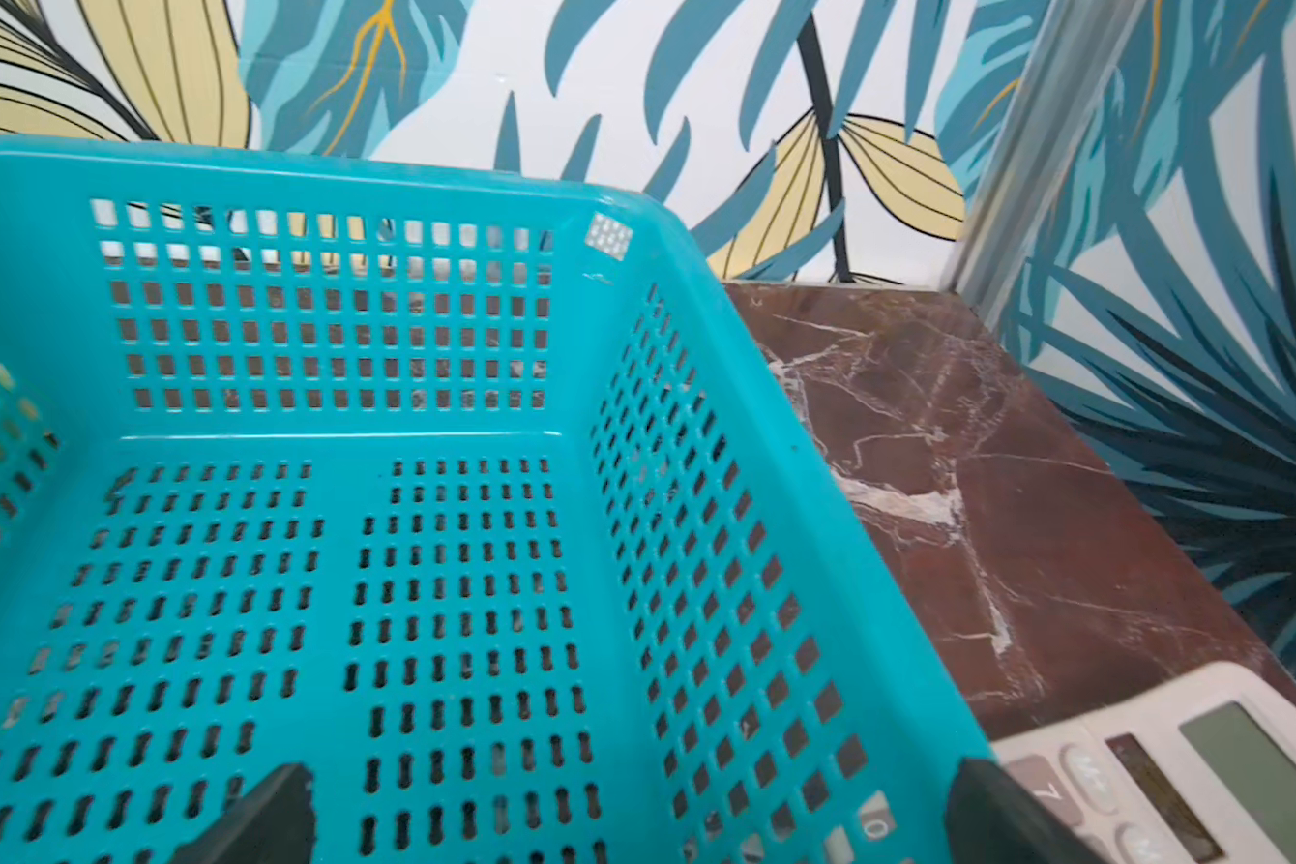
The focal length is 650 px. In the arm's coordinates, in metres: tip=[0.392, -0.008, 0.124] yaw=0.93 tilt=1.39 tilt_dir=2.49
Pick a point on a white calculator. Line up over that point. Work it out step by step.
White calculator: pixel (1284, 818)
Where the gripper would land: below the picture
Gap right in the picture ≈ 0.189 m
Gap up in the picture ≈ 0.040 m
Picture right, in the arm's axes = (cos(yaw), sin(yaw)) = (cos(0.93), sin(0.93)) = (0.598, 0.802)
Picture up, in the arm's axes = (-sin(yaw), cos(yaw)) = (-0.802, 0.598)
Move = gap right × picture right + gap up × picture up = 0.189 × (0.598, 0.802) + 0.040 × (-0.802, 0.598) = (0.081, 0.175) m
Target = tip + move = (0.392, -0.008) + (0.081, 0.175) = (0.473, 0.167) m
Length of the move = √(0.081² + 0.175²) = 0.193 m
Lined up already (within 0.02 m)? 0.193 ≥ 0.02, so no
